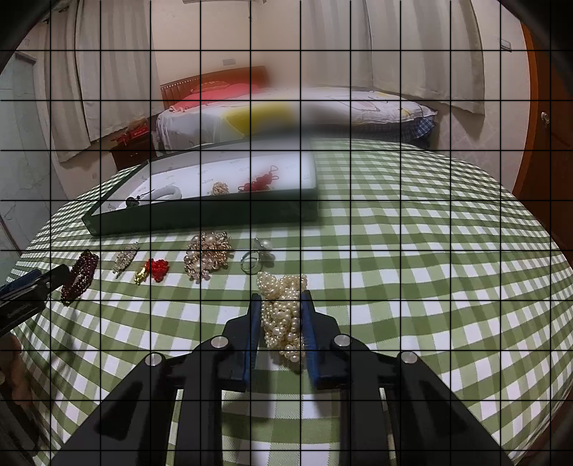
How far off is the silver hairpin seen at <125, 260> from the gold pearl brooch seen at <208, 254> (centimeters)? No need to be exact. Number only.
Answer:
10
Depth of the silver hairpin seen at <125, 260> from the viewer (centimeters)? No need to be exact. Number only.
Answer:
19
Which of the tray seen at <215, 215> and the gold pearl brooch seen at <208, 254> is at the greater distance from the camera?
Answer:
tray
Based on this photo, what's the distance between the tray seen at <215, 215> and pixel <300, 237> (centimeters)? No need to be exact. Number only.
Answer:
9
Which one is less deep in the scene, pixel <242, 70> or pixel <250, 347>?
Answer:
pixel <250, 347>
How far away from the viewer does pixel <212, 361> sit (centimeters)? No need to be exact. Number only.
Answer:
6
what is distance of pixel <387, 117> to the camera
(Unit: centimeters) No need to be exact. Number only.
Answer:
84
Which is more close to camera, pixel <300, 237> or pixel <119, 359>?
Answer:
pixel <119, 359>
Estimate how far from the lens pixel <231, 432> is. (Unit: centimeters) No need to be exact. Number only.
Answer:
8
